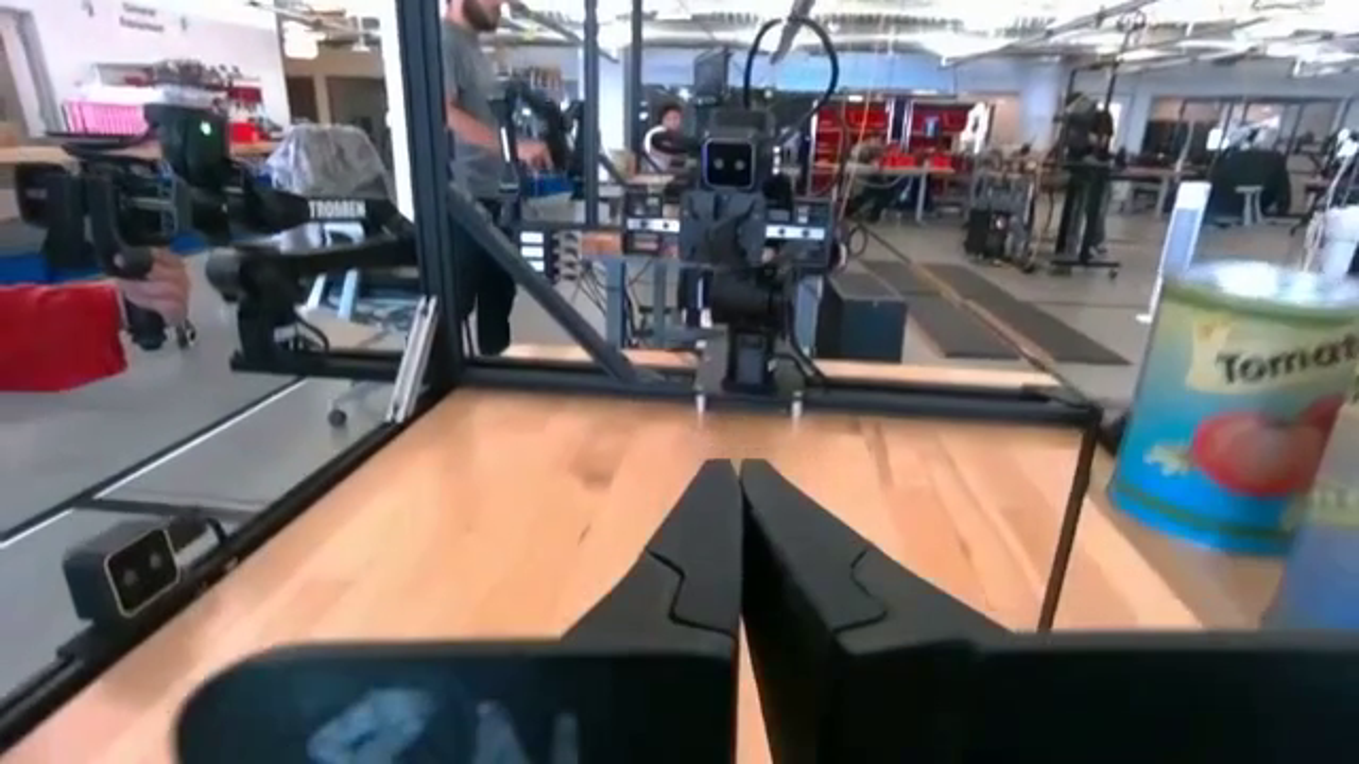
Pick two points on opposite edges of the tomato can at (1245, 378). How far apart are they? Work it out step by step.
Actual span ≈ 10.7 cm
Opposite edges: (1202, 542), (1276, 265)
Span in the image = √((1276 - 1202)² + (542 - 265)²) = 287 px
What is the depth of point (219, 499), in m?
2.177
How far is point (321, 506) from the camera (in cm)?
56.1
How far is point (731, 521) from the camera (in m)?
0.083
